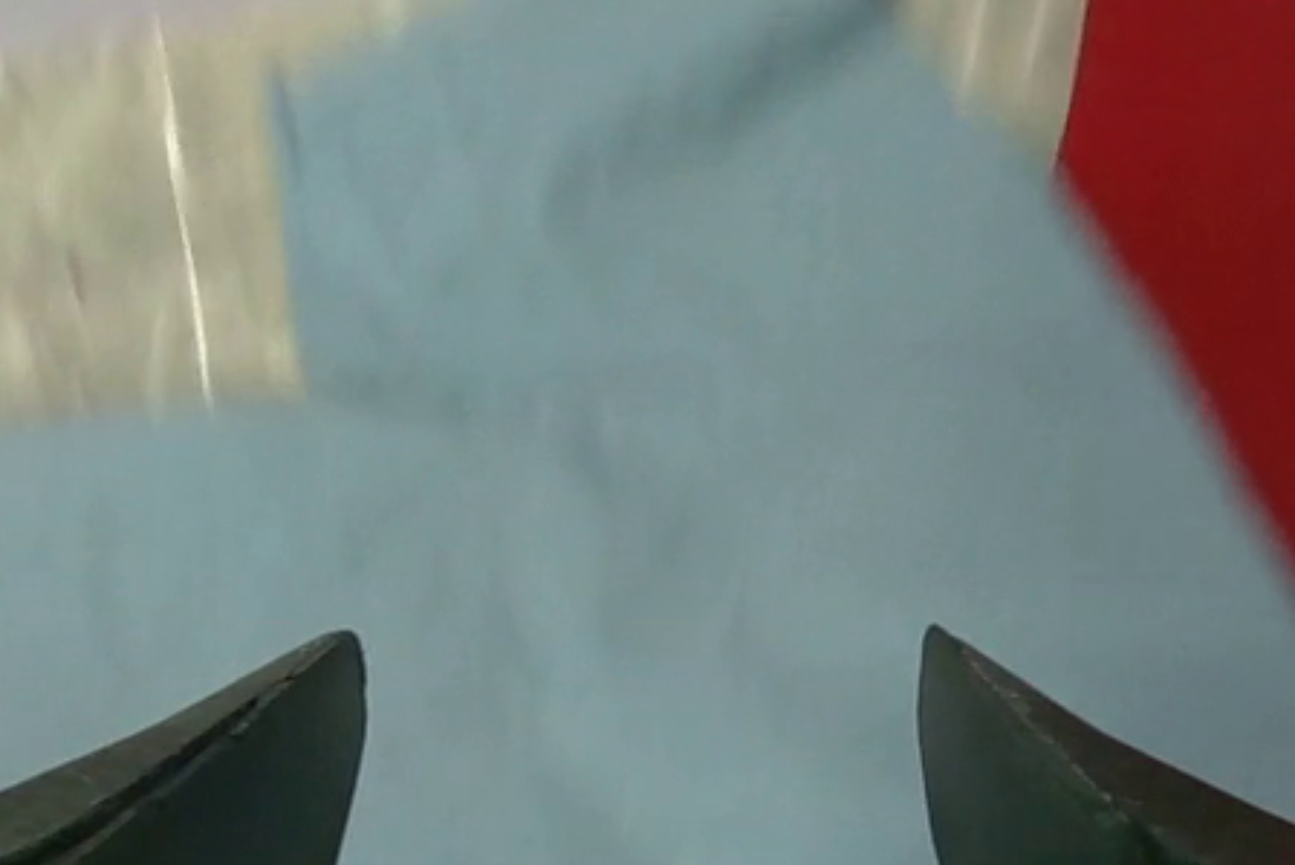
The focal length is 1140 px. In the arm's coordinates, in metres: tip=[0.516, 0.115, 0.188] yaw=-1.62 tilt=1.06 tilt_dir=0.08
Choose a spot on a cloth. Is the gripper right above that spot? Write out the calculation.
Cloth: pixel (726, 365)
Spot straight below the gripper: (806, 689)
Error right in the image ≈ -0.021 m
Error up in the image ≈ 0.093 m
Image right, in the arm's axes = (cos(yaw), sin(yaw)) = (cos(-1.62), sin(-1.62)) = (-0.049, -0.999)
Image up, in the arm's axes = (-sin(yaw), cos(yaw)) = (0.999, -0.049)
Move = error right * image right + error up * image up = -0.021 * (-0.049, -0.999) + 0.093 * (0.999, -0.049) = (0.094, 0.016) m
Goal = tip + move = (0.516, 0.115) + (0.094, 0.016) = (0.610, 0.131) m
Distance to move = sqrt(0.094^2 + 0.016^2) = 0.095 m
Lined up (within 0.02 m)? 0.095 >= 0.02, so no
